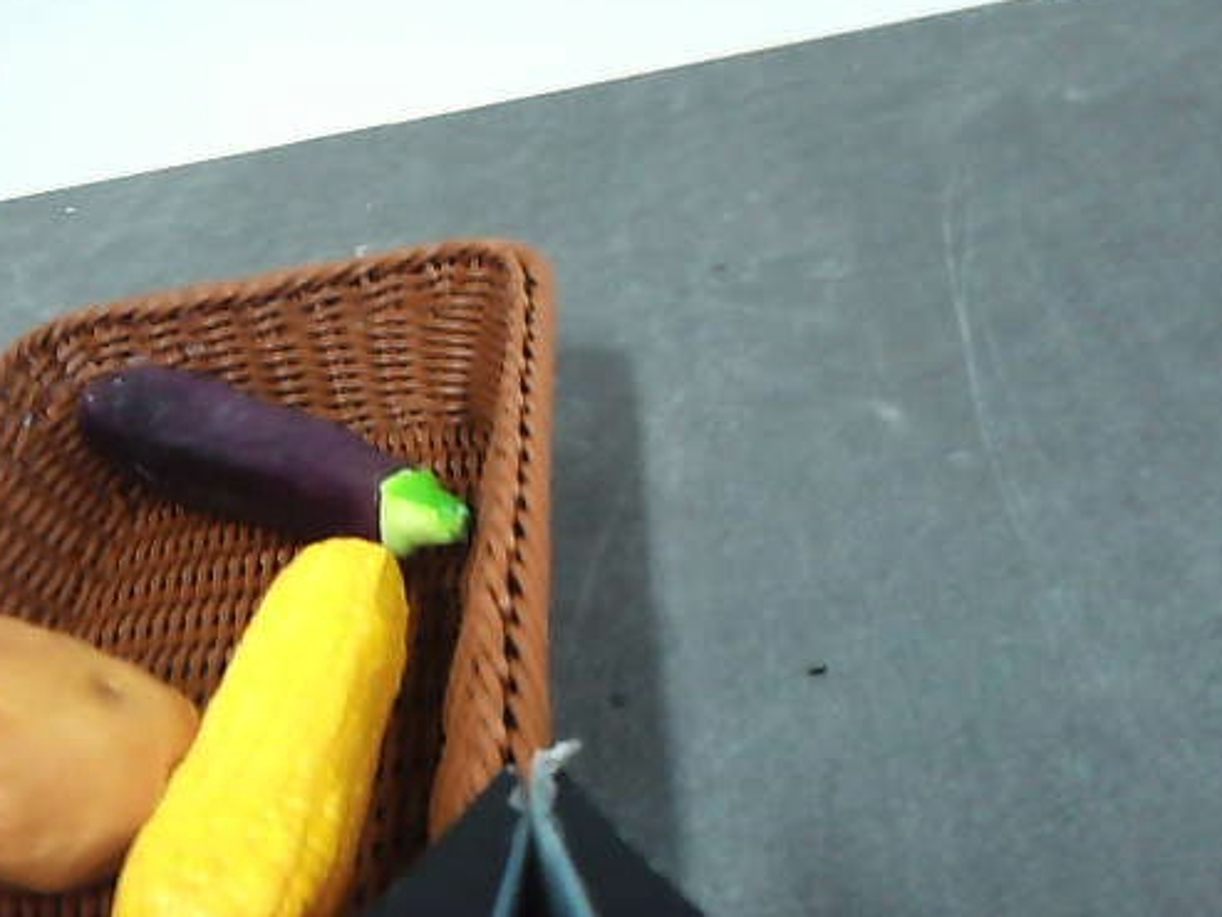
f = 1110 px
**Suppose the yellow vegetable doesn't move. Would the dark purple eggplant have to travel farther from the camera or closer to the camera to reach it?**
closer

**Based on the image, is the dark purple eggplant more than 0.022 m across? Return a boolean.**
true

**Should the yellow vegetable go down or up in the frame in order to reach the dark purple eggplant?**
up

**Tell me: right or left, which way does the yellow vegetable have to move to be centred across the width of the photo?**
right

